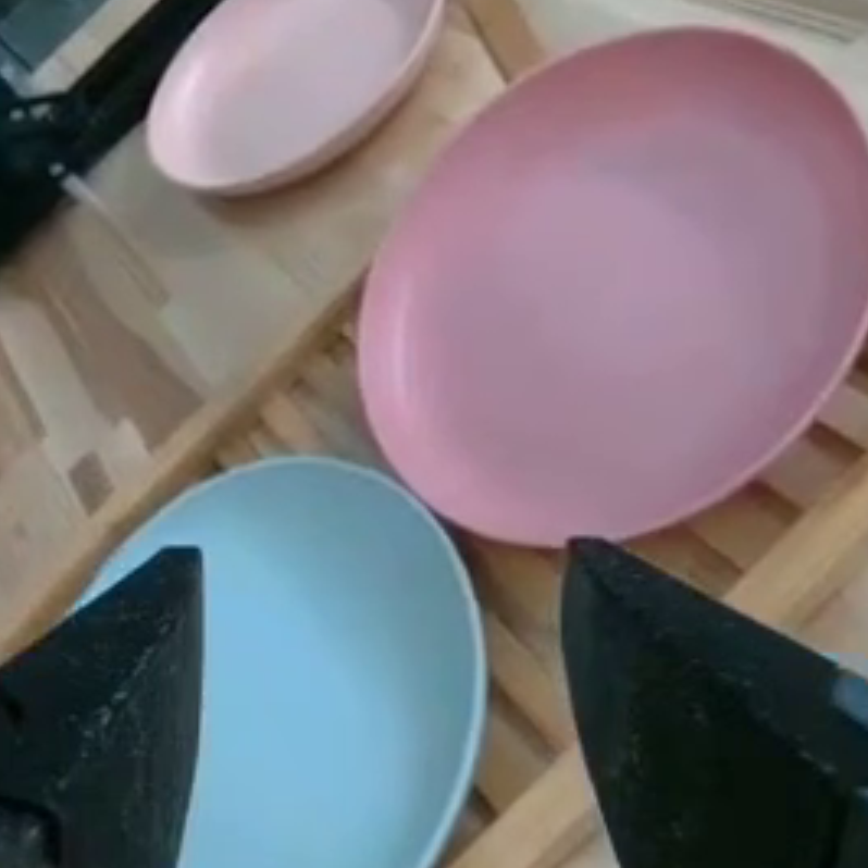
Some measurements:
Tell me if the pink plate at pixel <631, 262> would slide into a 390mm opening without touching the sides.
Yep.
